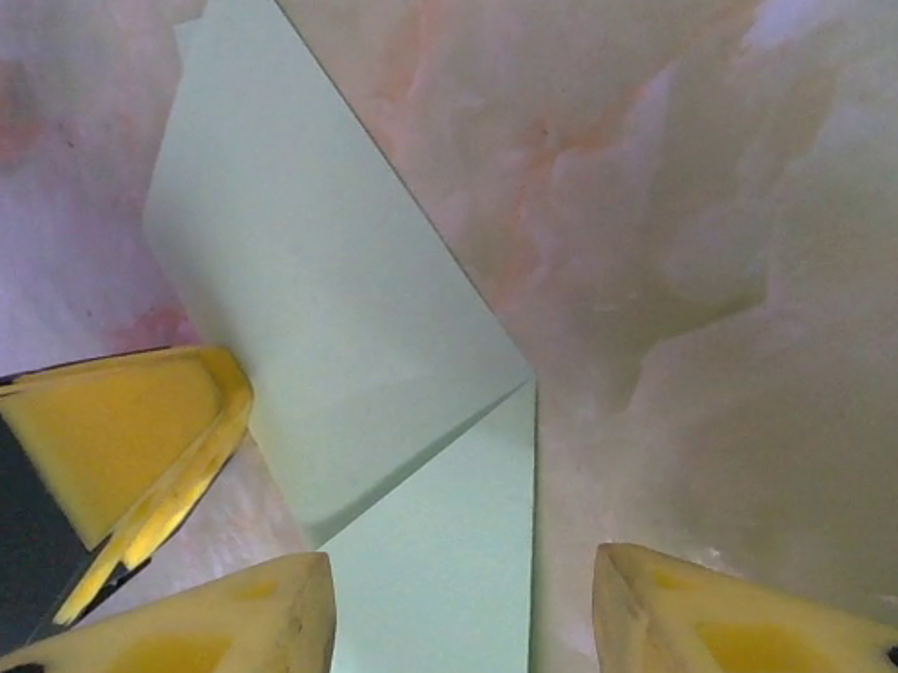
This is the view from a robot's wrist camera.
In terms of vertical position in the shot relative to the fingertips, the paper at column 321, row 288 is further up.
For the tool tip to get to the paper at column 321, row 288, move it 2.9cm to the left, 1.4cm up and 6.6cm forward.
